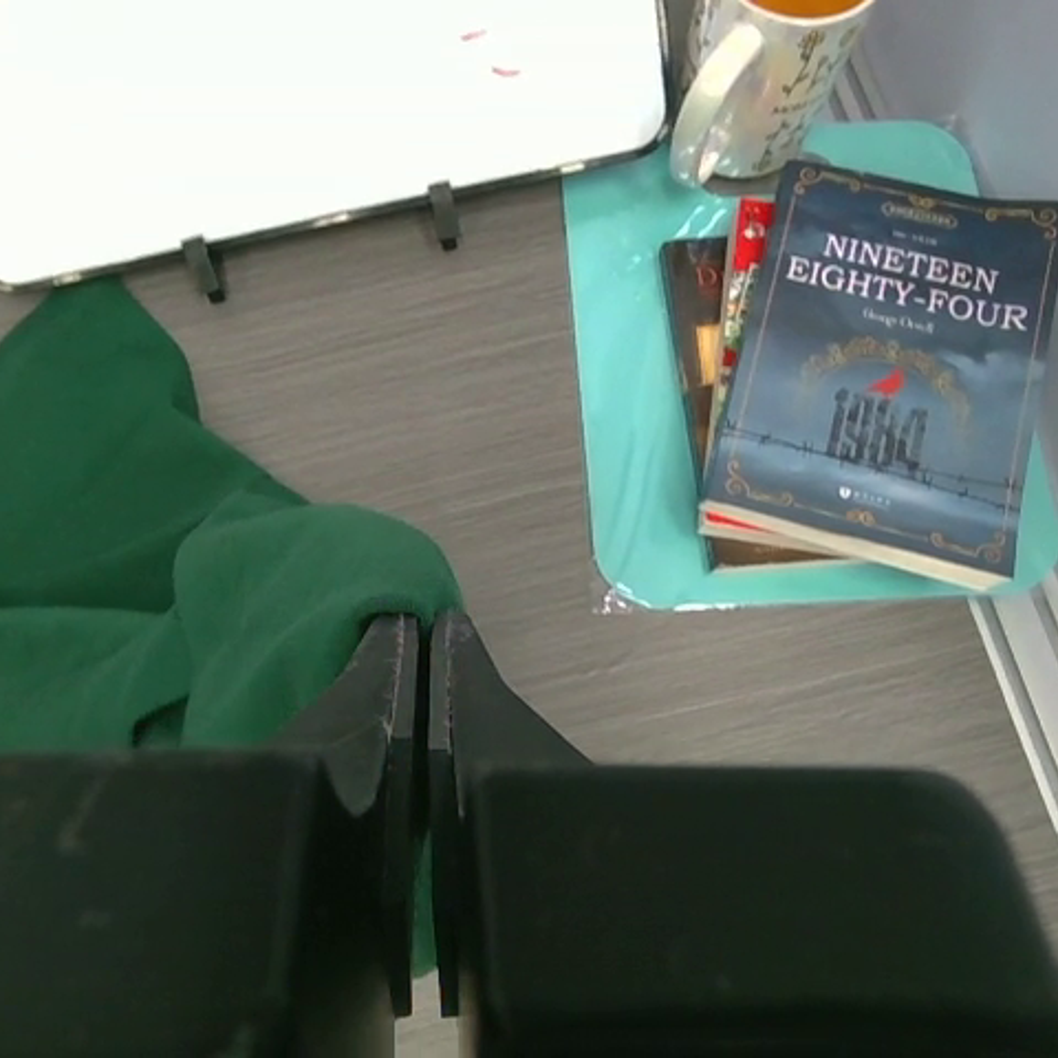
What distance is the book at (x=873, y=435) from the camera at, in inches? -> approx. 16.8 in
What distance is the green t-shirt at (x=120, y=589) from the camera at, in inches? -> approx. 18.3 in
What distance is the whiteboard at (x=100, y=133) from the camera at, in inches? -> approx. 18.7 in
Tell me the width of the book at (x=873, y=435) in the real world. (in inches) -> approx. 5.7 in
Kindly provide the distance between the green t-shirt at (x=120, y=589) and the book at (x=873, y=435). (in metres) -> approx. 0.398 m
